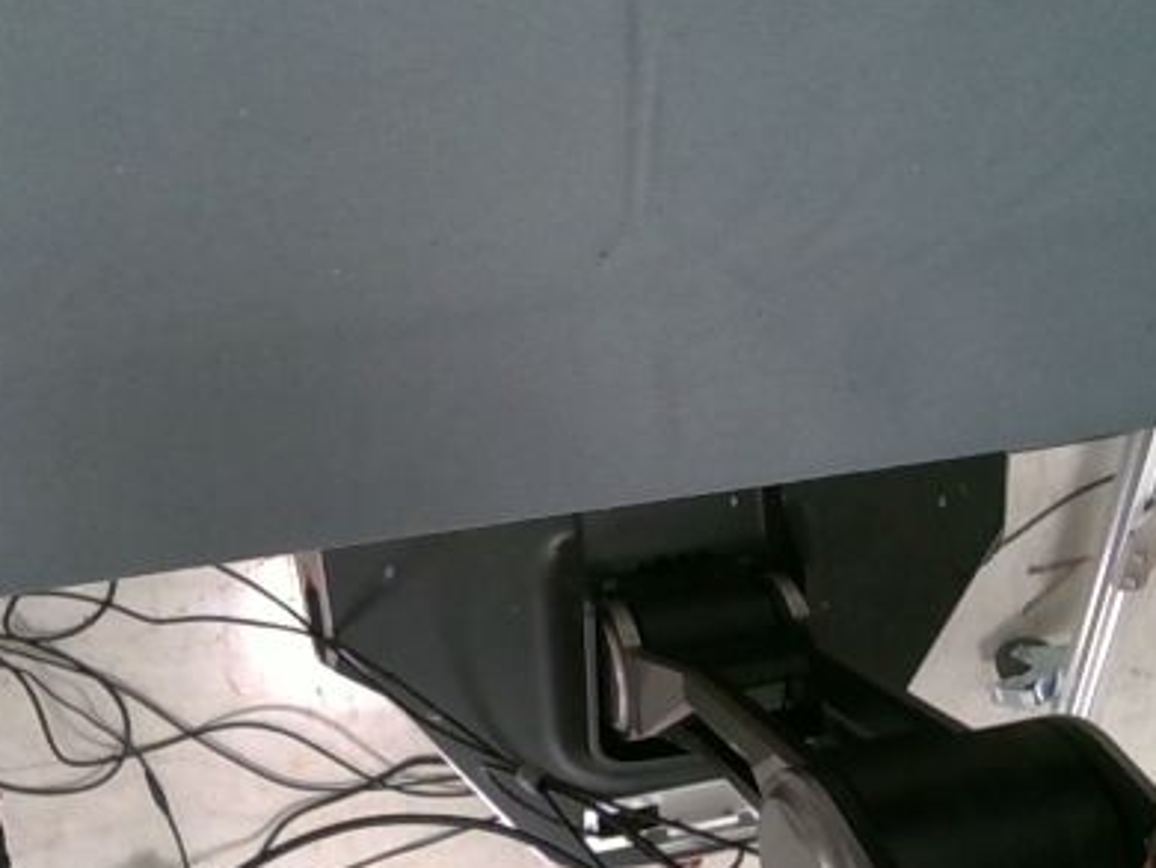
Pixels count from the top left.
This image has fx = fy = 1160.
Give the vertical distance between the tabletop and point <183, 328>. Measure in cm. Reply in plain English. Its height is 0.0 centimeters.
